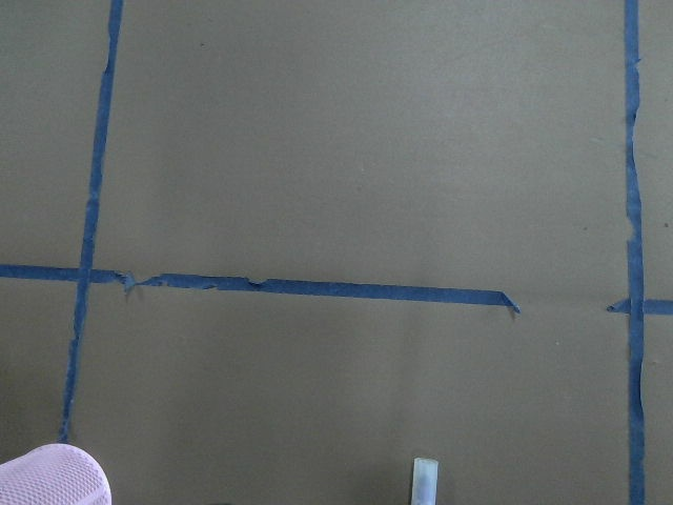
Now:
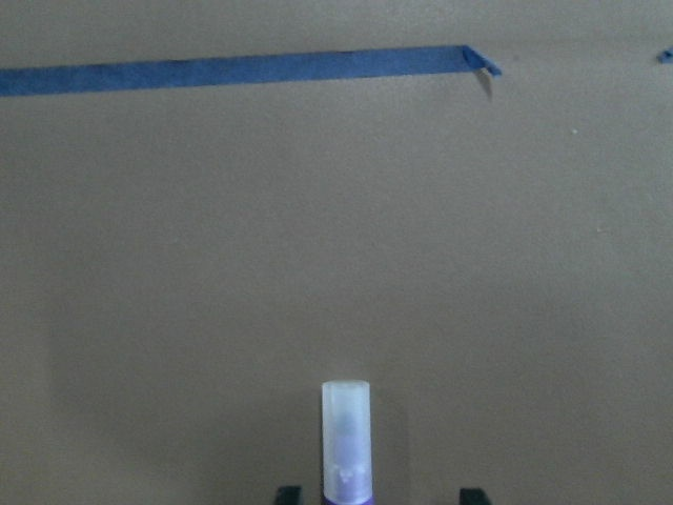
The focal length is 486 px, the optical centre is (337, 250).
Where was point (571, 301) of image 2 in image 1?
[546, 433]
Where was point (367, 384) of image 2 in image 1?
[437, 462]
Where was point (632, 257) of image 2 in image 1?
[581, 413]
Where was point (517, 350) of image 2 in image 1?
[515, 455]
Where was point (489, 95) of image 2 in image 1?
[513, 319]
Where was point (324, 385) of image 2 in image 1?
[415, 460]
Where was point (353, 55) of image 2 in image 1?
[444, 290]
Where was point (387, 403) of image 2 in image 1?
[445, 472]
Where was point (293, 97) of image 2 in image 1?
[412, 309]
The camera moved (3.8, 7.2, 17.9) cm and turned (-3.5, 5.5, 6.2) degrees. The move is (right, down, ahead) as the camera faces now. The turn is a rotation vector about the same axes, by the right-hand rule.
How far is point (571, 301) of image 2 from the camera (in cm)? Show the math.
In image 1: (546, 433)
Lens distortion: small
With the camera's turn undone = (546, 433) rotated by (3.5, -5.5, -6.2) degrees = (505, 374)
Parallax in y = 374 - 301 = 73 px
Pixels from centre = 374 - 250 = 124 px
Depth = (focal length × move down - pixels from centre × move ahead) / parallax = (486 × 7.2 - 124 × 17.9) / 73 = (3499.2 - 2219.6) / 73 = 1279.6 / 73 = 17.5 cm
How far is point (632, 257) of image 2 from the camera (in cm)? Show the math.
In image 1: (581, 413)
Lens distortion: small
With the camera's turn undone = (581, 413) rotated by (3.5, -5.5, -6.2) degrees = (535, 351)
Parallax in x = 535 - 632 = -97 px
Pixels from centre = 535 - 337 = 198 px
Depth = (focal length × move right - pixels from centre × move ahead) / parallax = (486 × 3.8 - 198 × 17.9) / (-97) = (1846.8 - 3544.2) / (-97) = -1697.4 / (-97) = 17.5 cm
